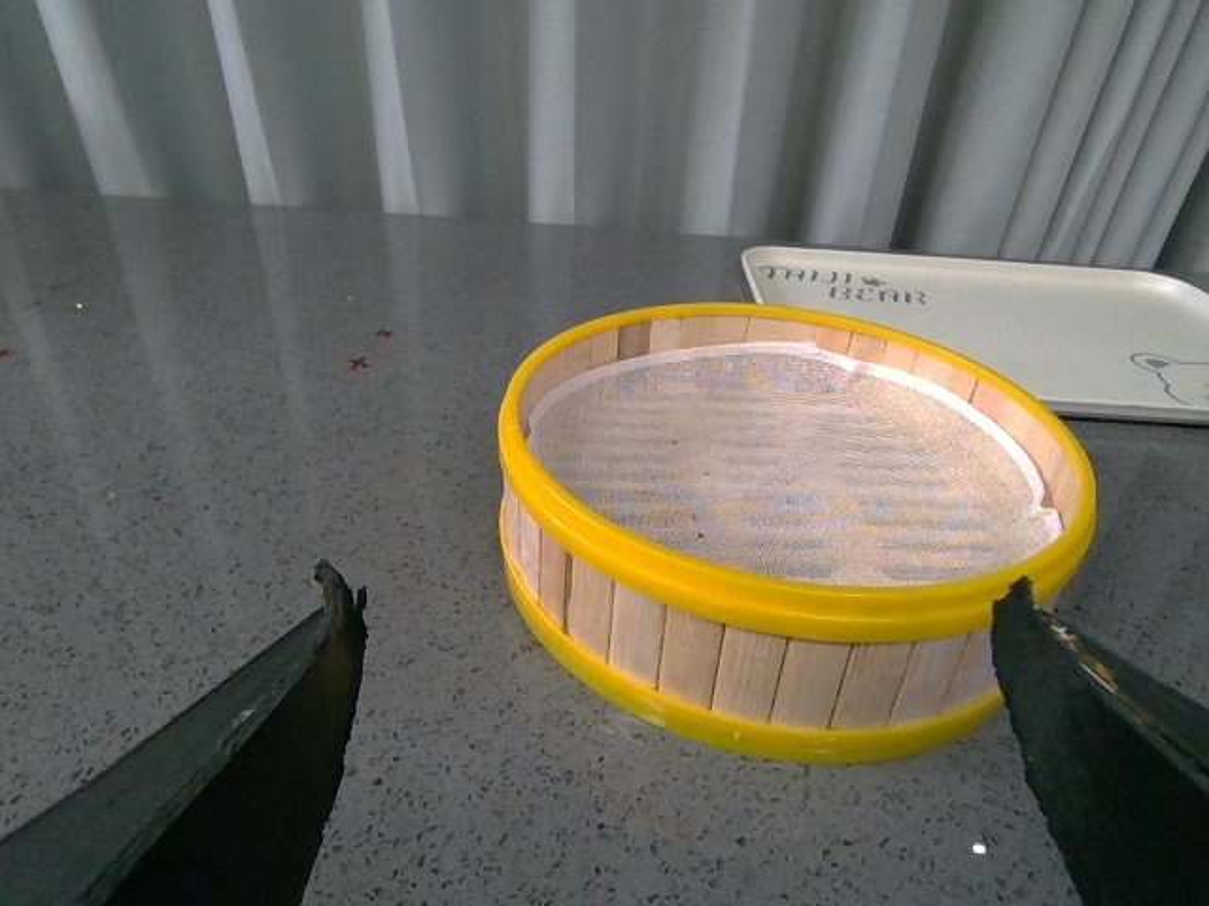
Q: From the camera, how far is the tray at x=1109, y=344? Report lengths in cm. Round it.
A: 55 cm
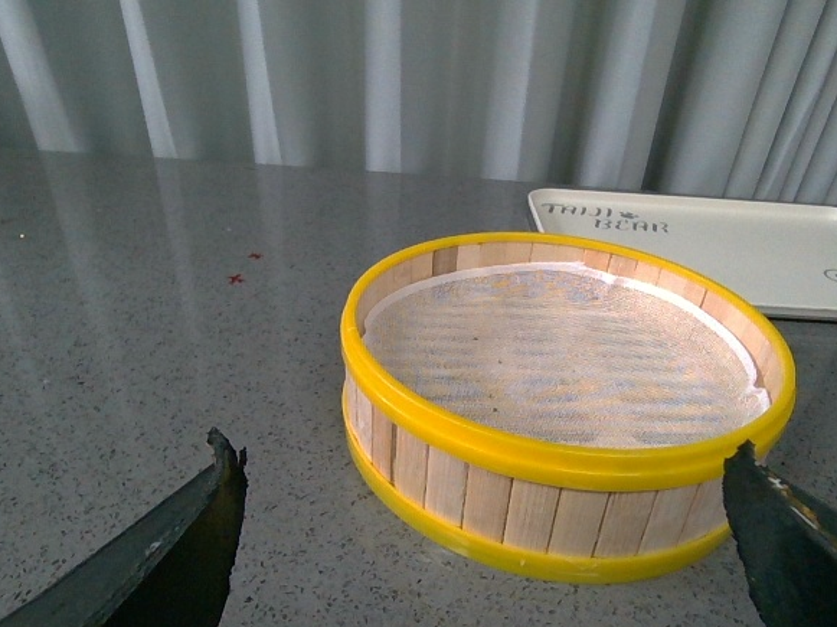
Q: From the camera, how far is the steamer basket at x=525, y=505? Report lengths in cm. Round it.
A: 22 cm
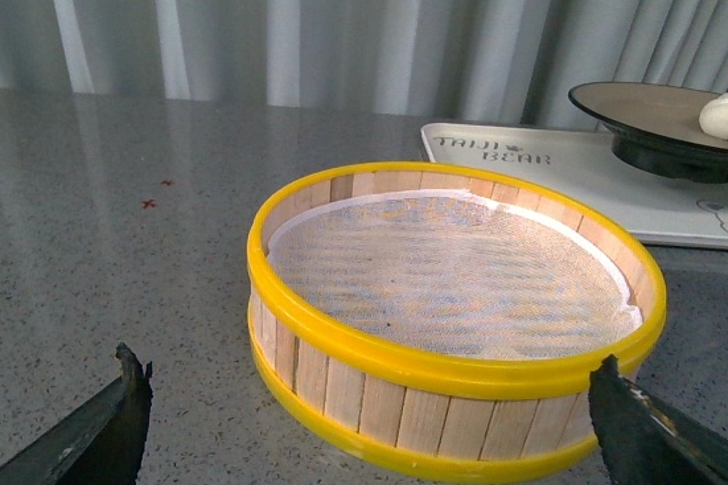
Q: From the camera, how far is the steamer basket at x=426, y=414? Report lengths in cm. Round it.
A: 21 cm
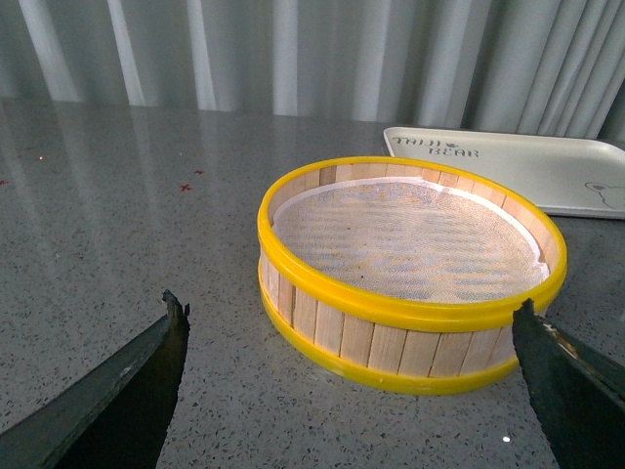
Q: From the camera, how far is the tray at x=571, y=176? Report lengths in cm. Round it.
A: 56 cm
